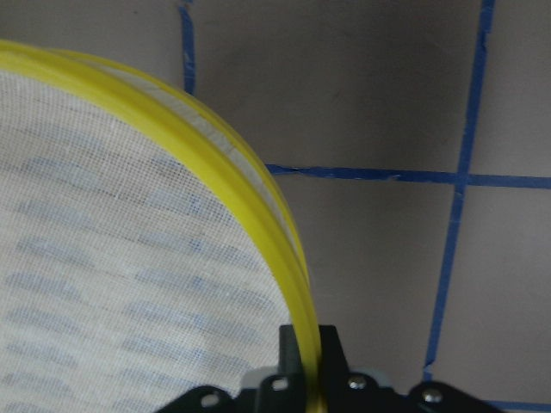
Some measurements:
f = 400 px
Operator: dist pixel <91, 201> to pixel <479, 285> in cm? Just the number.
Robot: 35.2
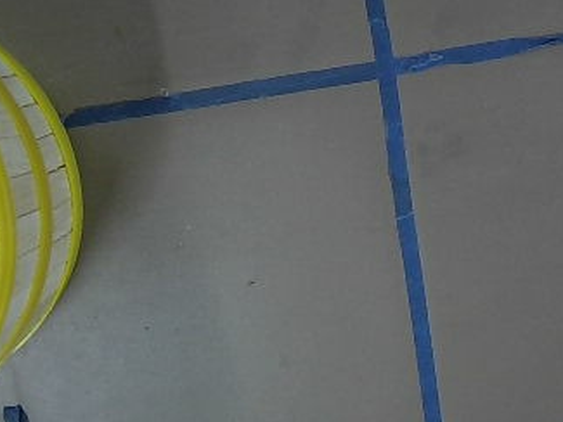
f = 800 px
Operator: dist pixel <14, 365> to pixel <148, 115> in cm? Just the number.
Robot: 17.1
